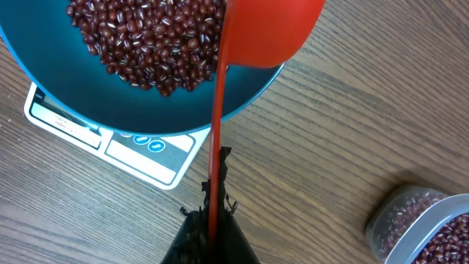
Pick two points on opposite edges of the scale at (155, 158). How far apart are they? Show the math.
Physical span ≈ 15.2 cm
Opposite edges: (27, 117), (192, 160)
Apparent span = √((192 − 27)² + (160 − 117)²) = 171 px
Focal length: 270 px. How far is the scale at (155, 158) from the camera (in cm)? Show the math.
Distance = focal length × physical span / apparent span = 270 × 15.2 / 171 = 24.0 cm
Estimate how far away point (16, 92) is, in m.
0.246
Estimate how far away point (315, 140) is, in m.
0.262
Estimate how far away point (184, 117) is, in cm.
17.4
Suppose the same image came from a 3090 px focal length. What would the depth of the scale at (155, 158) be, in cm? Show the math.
Distance = focal length × physical span / apparent span = 3090 × 15.2 / 171 = 274.7 cm
